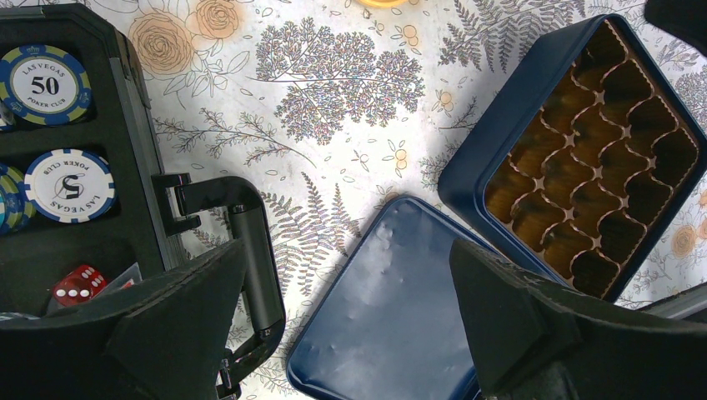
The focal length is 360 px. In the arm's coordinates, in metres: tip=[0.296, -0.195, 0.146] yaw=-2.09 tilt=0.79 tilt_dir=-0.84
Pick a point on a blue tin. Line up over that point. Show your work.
Blue tin: at (549, 67)
Where the gripper would land: (299, 206)
Offset right in the image ≈ 0.184 m
Offset up in the image ≈ 0.107 m
Image right, in the arm's axes = (cos(yaw), sin(yaw)) = (cos(-2.09), sin(-2.09)) = (-0.496, -0.868)
Image up, in the arm's axes = (-sin(yaw), cos(yaw)) = (0.868, -0.496)
Move = offset right × image right + offset up × image up = 0.184 × (-0.496, -0.868) + 0.107 × (0.868, -0.496) = (0.002, -0.213) m
Goal = tip + move = (0.296, -0.195) + (0.002, -0.213) = (0.298, -0.408) m
Distance to move = √(0.002² + (-0.213)²) = 0.213 m
Lined up before moving (within 0.02 m)? 0.213 ≥ 0.02, so no
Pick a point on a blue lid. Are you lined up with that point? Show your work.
Blue lid: at (381, 347)
Where the gripper would land: (299, 206)
Offset right in the image ≈ 0.070 m
Offset up in the image ≈ -0.131 m
Image right, in the arm's axes = (cos(yaw), sin(yaw)) = (cos(-2.09), sin(-2.09)) = (-0.496, -0.868)
Image up, in the arm's axes = (-sin(yaw), cos(yaw)) = (0.868, -0.496)
Move = offset right × image right + offset up × image up = 0.070 × (-0.496, -0.868) + (-0.131) × (0.868, -0.496) = (-0.148, 0.004) m
Goal = tip + move = (0.296, -0.195) + (-0.148, 0.004) = (0.148, -0.191) m
Distance to move = √((-0.148)² + 0.004²) = 0.148 m
Lined up (within 0.02 m)? 0.148 ≥ 0.02, so no
